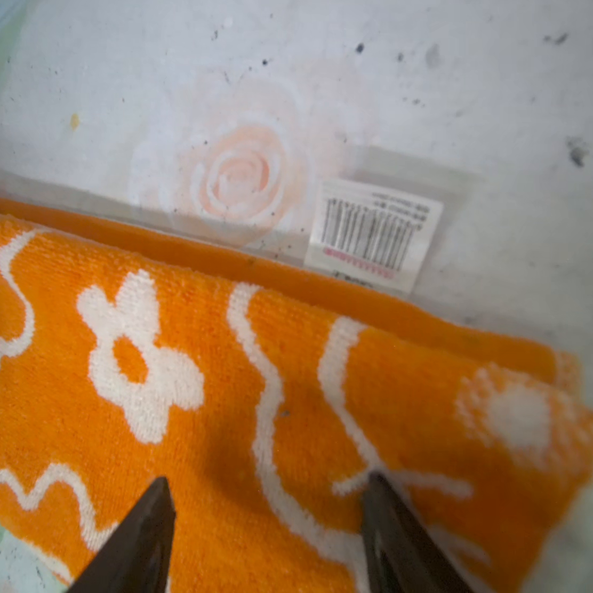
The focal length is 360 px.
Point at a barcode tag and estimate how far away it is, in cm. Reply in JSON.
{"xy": [375, 225], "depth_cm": 9.8}
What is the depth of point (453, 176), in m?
0.089
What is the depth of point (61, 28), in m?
0.155
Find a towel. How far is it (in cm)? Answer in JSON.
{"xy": [155, 354], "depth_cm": 10.9}
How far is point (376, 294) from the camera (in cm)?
9.6
